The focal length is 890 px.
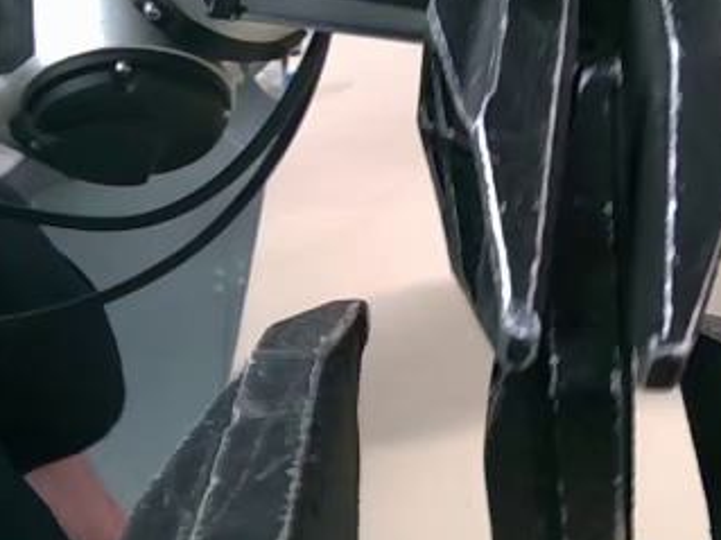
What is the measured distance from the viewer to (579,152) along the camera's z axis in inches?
3.46

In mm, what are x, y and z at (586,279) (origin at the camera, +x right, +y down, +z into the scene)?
(22, 1, 85)

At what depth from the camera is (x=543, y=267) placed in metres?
0.078

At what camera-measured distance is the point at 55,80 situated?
27.8cm

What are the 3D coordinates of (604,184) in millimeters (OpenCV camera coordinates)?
(25, -9, 87)

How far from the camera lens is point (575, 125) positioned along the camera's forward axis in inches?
3.50

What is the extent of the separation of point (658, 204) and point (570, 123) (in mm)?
14

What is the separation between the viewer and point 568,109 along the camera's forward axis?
0.274ft

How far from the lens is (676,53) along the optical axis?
0.086m

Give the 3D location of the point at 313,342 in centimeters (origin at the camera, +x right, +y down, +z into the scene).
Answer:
(-0.4, 0.6, 8.0)

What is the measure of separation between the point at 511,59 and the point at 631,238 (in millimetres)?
21

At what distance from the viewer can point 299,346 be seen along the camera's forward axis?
80 millimetres

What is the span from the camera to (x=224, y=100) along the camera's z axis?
297 millimetres

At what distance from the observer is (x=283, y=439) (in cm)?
7.0
